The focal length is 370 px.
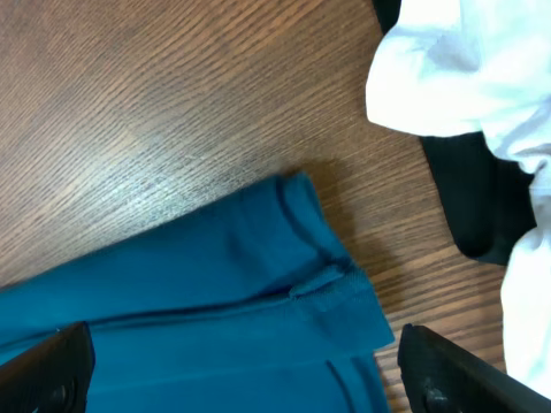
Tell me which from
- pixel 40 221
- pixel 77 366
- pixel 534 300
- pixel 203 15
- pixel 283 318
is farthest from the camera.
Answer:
pixel 40 221

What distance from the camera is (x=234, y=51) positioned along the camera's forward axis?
17.6cm

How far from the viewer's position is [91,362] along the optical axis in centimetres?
9.1

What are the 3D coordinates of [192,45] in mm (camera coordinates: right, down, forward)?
(-41, -80, 182)

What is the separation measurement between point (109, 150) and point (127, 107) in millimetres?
29

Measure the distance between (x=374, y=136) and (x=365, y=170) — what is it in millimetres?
16

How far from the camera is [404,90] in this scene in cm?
14.1

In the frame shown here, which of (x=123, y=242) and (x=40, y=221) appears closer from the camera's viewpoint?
(x=123, y=242)

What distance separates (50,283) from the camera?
0.259 metres

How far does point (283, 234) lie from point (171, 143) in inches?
3.06

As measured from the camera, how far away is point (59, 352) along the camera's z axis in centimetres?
7.5

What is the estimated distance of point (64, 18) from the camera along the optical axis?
0.660ft

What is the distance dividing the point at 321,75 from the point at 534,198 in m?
0.096

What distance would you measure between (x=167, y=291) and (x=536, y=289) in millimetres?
183

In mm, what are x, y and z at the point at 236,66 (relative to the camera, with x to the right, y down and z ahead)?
(-19, -67, 178)

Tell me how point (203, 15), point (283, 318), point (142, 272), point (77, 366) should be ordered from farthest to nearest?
1. point (142, 272)
2. point (283, 318)
3. point (203, 15)
4. point (77, 366)

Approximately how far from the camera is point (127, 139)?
8.23 inches

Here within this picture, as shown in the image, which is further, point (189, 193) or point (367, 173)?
point (189, 193)

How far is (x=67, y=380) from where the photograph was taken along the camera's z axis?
0.256 ft

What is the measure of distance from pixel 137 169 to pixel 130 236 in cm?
4.4

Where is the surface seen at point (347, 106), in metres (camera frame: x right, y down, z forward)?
(0.032, -0.044, 0.167)

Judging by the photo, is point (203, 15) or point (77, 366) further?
point (203, 15)

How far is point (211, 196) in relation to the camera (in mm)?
201
